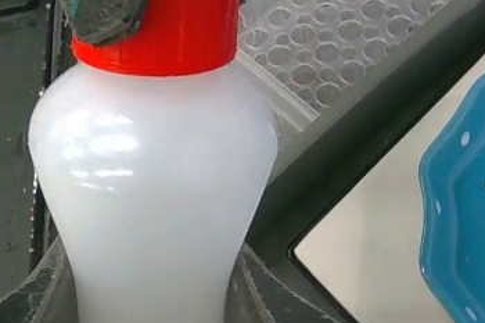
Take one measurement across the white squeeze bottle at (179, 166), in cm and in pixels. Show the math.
True size ≈ 4.9 cm
Edge pixels: (42, 188), (276, 151)
Apparent size = √((276 − 42)² + (188 − 151)²) = 237 px
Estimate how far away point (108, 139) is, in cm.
10.0
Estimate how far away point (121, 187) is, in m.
0.10
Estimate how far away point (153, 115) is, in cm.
10.0
